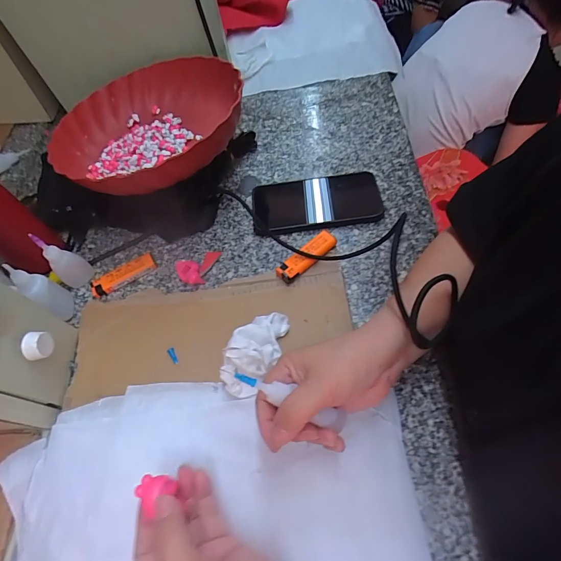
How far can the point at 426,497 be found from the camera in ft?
0.958

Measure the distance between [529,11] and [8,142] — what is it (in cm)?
124.8

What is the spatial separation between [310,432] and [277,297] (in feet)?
0.539

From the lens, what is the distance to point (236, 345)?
12.90 inches

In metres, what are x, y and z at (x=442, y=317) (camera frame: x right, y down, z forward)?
(0.141, 0.032, 0.304)

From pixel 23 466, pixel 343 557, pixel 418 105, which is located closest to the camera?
pixel 343 557

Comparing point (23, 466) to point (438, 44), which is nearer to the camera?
point (23, 466)

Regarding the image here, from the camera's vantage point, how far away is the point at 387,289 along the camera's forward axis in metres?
0.391

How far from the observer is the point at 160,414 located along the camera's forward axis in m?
0.329

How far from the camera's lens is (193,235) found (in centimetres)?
45.9

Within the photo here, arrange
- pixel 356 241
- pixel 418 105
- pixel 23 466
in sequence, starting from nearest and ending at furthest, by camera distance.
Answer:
pixel 23 466, pixel 356 241, pixel 418 105

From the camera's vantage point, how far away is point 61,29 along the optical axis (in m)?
0.499

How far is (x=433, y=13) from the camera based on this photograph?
1.282m

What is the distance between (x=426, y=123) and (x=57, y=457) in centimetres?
109.8

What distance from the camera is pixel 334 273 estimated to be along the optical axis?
405mm

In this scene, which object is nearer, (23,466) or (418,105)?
(23,466)

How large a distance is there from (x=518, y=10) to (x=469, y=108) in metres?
0.261

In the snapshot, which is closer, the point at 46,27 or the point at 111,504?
the point at 111,504

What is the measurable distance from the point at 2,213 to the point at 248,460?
14.91 inches

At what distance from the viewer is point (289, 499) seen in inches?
11.52

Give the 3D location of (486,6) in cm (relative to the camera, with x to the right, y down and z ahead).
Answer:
(56.7, -75.5, 96.4)

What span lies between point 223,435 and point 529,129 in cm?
115.2

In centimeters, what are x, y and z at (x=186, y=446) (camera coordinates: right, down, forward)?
(-8.5, 14.9, 31.4)
